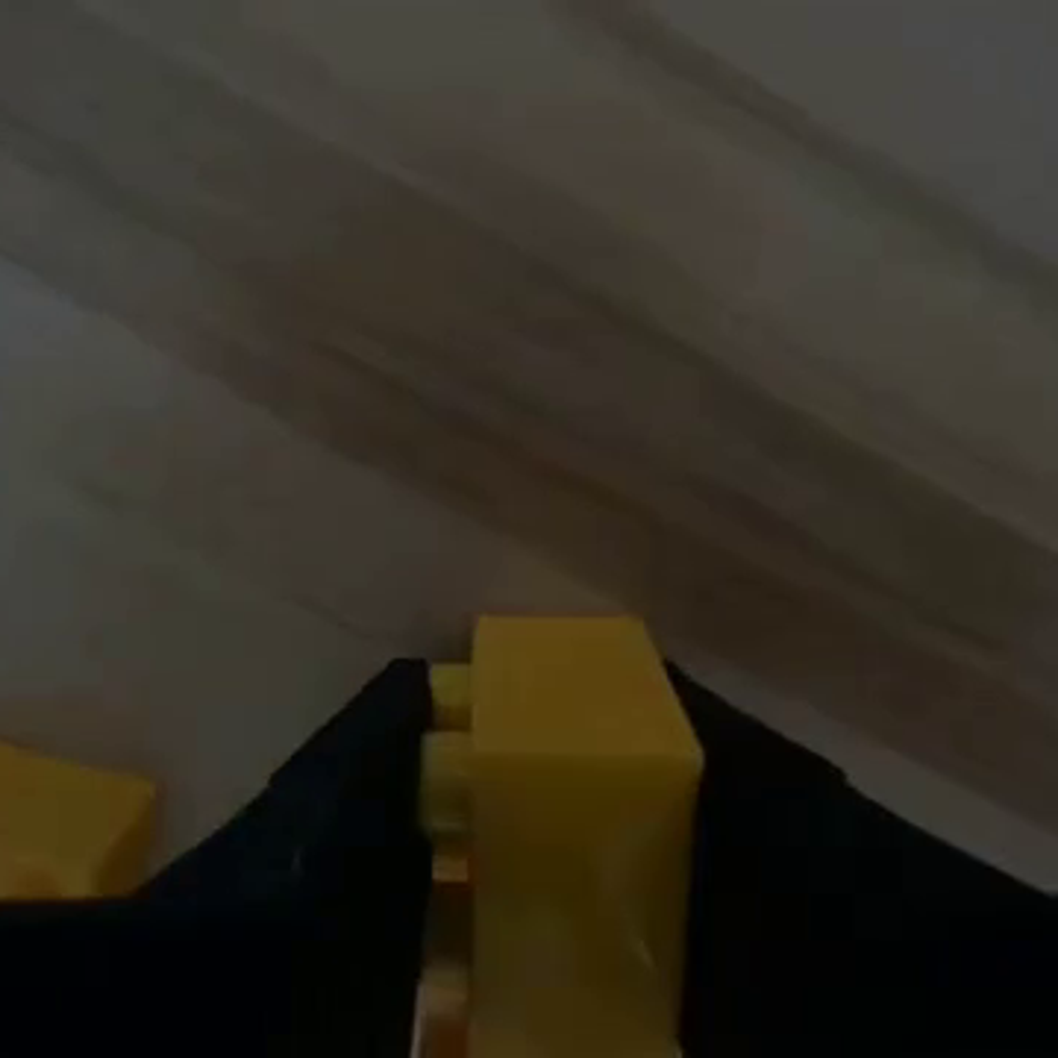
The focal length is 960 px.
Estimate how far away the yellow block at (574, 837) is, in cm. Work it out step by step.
Actual size ≈ 1.8 cm
Opposite edges: (471, 837), (692, 837)
Size in pixels = 692 - 471 = 221 px
Distance = focal length × actual size / size in pixels = 960 × 1.8 / 221 = 7.8 cm
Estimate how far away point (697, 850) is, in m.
0.077
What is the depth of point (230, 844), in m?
0.065
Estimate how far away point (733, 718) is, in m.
0.088
